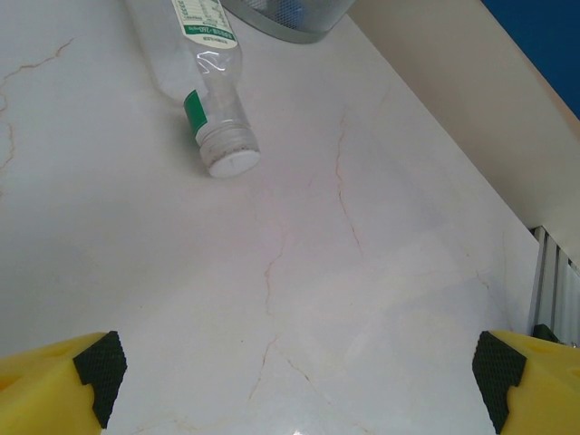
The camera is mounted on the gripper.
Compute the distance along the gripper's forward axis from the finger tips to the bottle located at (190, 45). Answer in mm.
About 195 mm, forward only.
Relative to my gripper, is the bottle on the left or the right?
I'd say left.
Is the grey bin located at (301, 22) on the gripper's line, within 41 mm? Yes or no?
No.
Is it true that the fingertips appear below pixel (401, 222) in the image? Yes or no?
Yes.
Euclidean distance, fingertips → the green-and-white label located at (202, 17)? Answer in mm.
Estimated at 240 mm.
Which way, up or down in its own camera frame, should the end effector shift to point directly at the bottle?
Up, in its own frame.
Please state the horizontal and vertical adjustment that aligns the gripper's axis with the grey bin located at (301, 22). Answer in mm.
You'd move 8 mm to the right and 97 mm up.
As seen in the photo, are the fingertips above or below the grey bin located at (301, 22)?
In the photo, the fingertips are below the grey bin located at (301, 22).
